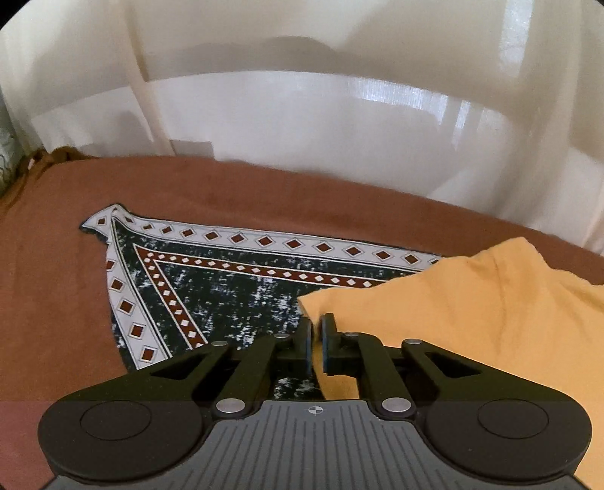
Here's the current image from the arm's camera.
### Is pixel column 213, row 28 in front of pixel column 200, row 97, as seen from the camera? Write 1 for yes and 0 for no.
1

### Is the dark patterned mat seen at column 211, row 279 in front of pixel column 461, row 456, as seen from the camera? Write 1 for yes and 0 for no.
0

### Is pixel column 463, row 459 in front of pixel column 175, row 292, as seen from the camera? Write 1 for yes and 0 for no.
1

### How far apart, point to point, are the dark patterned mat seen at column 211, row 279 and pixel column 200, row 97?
about 224 mm

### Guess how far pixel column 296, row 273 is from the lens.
about 202 mm

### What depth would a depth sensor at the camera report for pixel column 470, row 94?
about 200 mm

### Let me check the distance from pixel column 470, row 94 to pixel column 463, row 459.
about 278 mm

